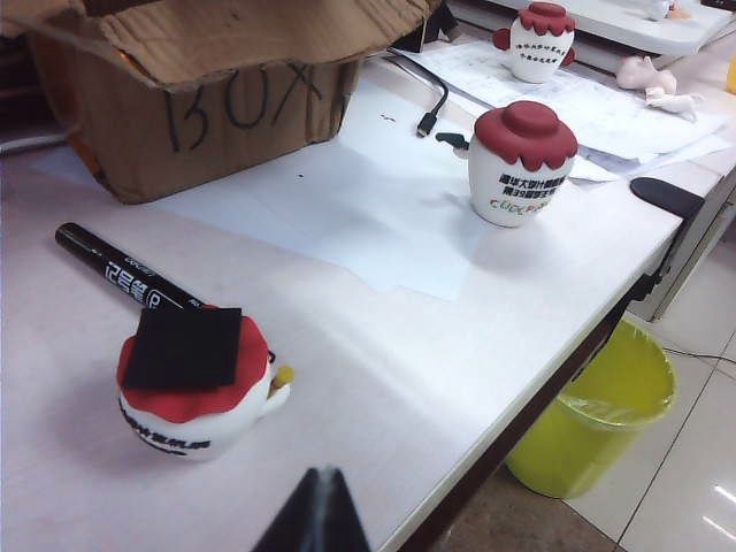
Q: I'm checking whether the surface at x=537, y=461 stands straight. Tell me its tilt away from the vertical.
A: About 3°
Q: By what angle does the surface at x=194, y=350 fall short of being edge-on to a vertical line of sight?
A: About 89°
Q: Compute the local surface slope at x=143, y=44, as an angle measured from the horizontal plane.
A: About 12°
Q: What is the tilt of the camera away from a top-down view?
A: About 49°
